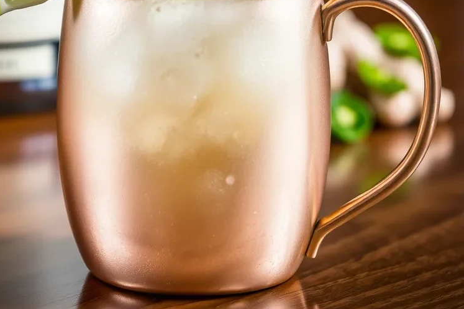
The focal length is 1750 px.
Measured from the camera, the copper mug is 54.2cm away.
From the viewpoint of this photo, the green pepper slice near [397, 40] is 80.0cm away.
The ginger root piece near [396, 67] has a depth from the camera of 78.4cm.
